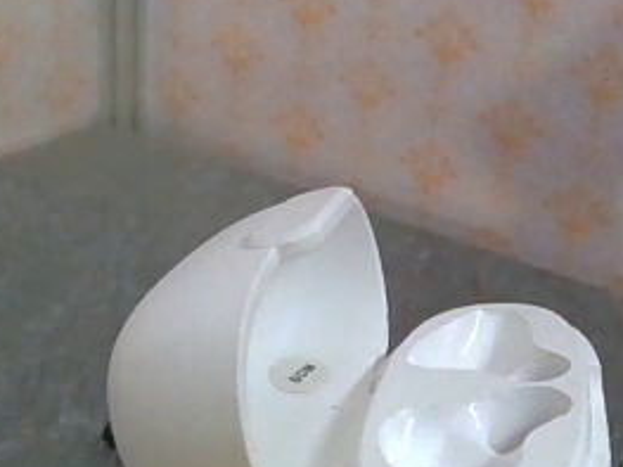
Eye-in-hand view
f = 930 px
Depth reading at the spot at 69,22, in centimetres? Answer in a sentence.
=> The spot at 69,22 is at a depth of 92.3 centimetres.
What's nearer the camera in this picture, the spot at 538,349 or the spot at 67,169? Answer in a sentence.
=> Of the spot at 538,349 and the spot at 67,169, the shallower in depth is the spot at 538,349.
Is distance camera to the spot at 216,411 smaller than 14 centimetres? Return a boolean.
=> true
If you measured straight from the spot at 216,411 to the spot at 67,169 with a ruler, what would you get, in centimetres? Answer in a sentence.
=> The distance separating the spot at 216,411 and the spot at 67,169 is roughly 83.4 centimetres.
